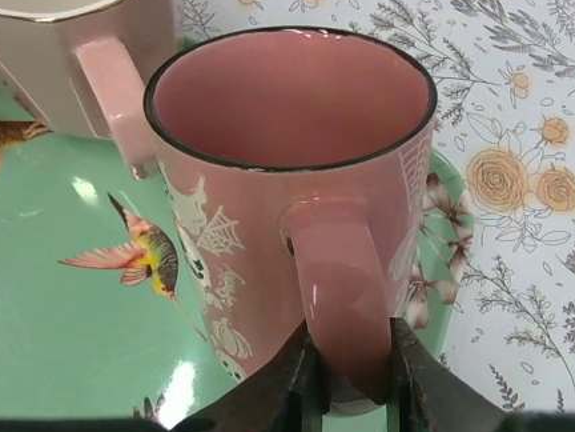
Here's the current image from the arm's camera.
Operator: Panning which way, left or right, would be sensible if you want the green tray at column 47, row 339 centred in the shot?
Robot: Left.
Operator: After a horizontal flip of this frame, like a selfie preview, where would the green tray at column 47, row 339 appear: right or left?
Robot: Right.
